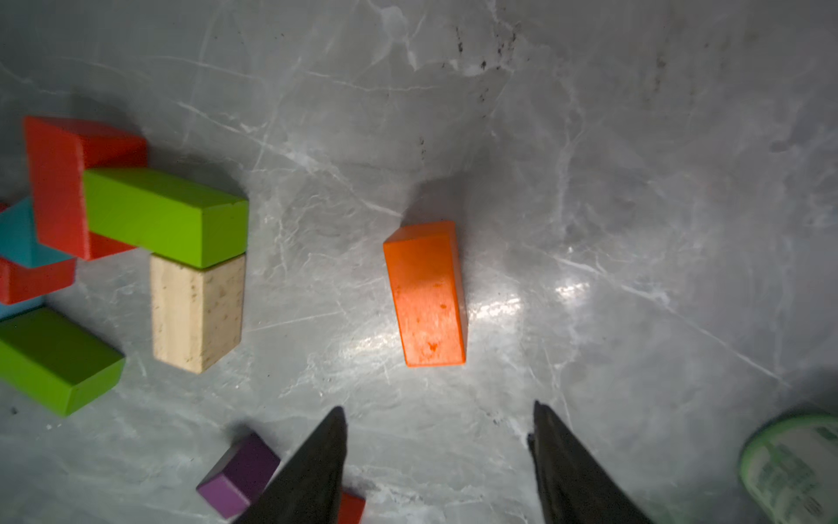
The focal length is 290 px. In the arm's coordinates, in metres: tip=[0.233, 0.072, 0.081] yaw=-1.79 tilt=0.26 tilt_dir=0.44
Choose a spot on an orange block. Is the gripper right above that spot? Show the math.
Orange block: at (425, 294)
Where the gripper would land: (443, 346)
Error right in the picture ≈ -0.008 m
Error up in the picture ≈ 0.024 m
Picture right, in the arm's axes = (cos(yaw), sin(yaw)) = (cos(-1.79), sin(-1.79)) = (-0.217, -0.976)
Picture up, in the arm's axes = (-sin(yaw), cos(yaw)) = (0.976, -0.217)
Move = error right × picture right + error up × picture up = -0.008 × (-0.217, -0.976) + 0.024 × (0.976, -0.217) = (0.025, 0.003) m
Goal = tip + move = (0.233, 0.072) + (0.025, 0.003) = (0.258, 0.075) m
Length of the move = √(0.025² + 0.003²) = 0.025 m
Lined up (within 0.02 m)? 0.025 ≥ 0.02, so no
